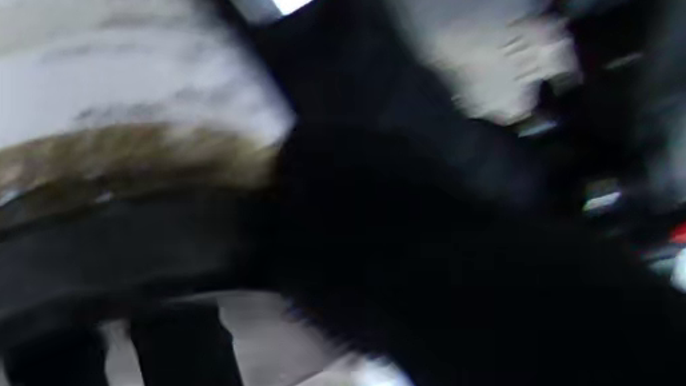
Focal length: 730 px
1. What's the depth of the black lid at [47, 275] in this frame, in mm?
77mm.
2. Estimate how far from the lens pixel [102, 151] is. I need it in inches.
3.4in.
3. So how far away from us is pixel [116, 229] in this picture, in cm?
8.2cm.
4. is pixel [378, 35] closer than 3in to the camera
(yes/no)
No.
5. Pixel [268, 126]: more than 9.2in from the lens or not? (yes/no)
No.
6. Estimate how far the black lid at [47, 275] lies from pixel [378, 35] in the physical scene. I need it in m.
0.065m.
